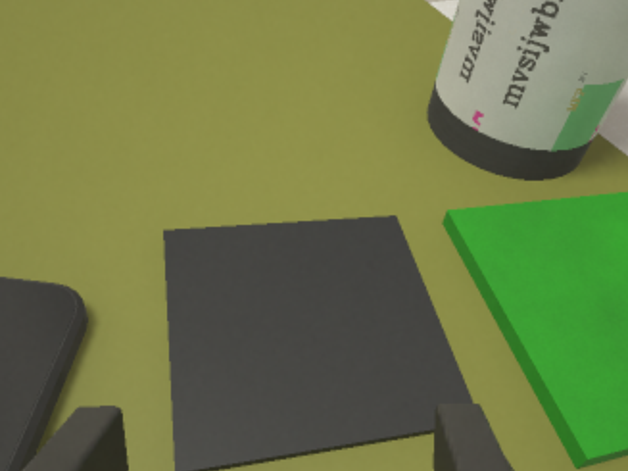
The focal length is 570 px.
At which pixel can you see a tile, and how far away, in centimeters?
(300, 341), 15.8 centimeters

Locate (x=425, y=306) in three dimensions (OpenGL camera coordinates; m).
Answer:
(0.034, -0.022, -0.171)

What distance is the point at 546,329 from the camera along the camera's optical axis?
165mm

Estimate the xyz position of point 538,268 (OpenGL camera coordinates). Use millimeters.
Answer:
(73, -11, -182)

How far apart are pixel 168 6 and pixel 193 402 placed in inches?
8.41

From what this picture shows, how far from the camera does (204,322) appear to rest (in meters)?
0.16

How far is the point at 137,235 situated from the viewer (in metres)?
0.18

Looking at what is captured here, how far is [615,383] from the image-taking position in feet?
0.51

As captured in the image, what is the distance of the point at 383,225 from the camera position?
19.3 centimetres

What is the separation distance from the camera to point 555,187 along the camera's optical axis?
0.732 ft

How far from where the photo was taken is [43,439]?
0.14 metres

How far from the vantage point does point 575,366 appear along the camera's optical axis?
0.16 metres
